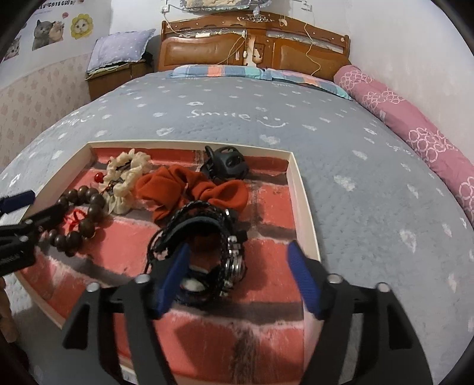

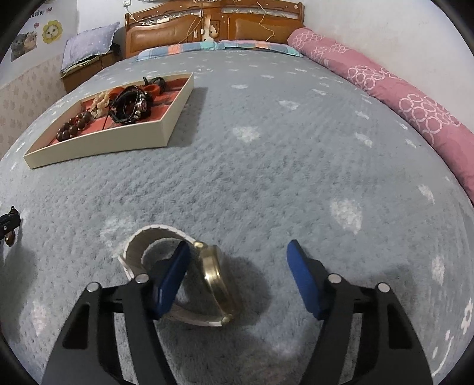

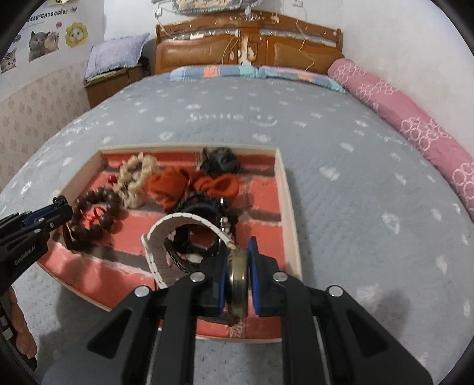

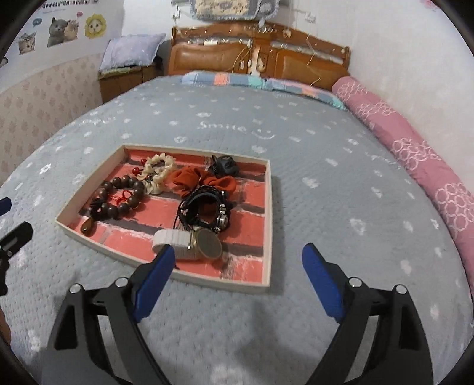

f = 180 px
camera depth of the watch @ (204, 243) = 0.208 m.
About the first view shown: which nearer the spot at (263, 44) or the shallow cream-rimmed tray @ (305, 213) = The shallow cream-rimmed tray @ (305, 213).
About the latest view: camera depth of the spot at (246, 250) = 0.237 m.
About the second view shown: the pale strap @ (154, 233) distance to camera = 0.109 m.
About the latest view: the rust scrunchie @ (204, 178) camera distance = 0.285 m.
